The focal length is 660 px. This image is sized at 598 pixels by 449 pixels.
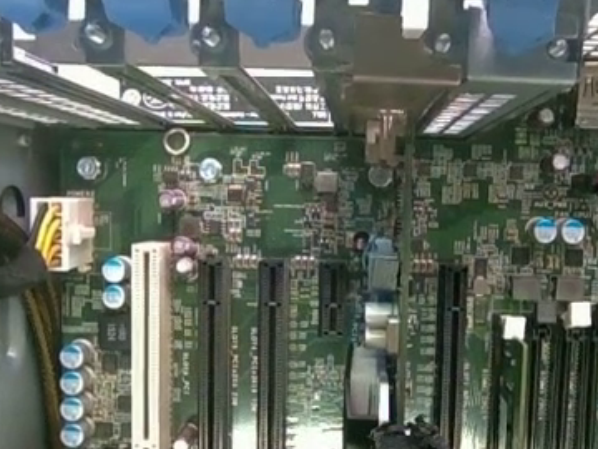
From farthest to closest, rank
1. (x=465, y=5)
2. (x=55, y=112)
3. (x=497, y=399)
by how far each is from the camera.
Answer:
1. (x=497, y=399)
2. (x=55, y=112)
3. (x=465, y=5)

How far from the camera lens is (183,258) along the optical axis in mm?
224

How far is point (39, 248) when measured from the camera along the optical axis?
202mm

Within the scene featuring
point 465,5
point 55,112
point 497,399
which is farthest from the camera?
point 497,399

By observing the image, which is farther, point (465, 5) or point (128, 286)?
point (128, 286)

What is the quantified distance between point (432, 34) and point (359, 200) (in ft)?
0.37

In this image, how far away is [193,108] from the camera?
0.18 meters

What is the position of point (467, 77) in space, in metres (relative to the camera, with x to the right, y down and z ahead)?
(0.030, -0.026, 0.115)

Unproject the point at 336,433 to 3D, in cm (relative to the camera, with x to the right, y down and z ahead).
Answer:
(1.3, 7.4, 23.0)

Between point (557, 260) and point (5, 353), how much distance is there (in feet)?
0.61

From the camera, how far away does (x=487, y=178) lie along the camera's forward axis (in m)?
0.22

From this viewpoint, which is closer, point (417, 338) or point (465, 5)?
point (465, 5)

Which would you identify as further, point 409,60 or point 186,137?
point 186,137

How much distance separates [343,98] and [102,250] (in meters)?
0.12

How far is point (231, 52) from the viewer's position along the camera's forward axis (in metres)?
0.12

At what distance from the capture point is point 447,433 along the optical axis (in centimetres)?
22.2

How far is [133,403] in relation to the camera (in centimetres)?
22.2

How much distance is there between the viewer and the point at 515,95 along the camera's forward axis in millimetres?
128

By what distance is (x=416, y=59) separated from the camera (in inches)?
4.61

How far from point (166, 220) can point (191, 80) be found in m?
0.10

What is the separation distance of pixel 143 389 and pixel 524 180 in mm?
147

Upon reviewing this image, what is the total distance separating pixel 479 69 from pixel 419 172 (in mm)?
110

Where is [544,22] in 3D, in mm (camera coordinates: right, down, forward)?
(39, -33, 102)
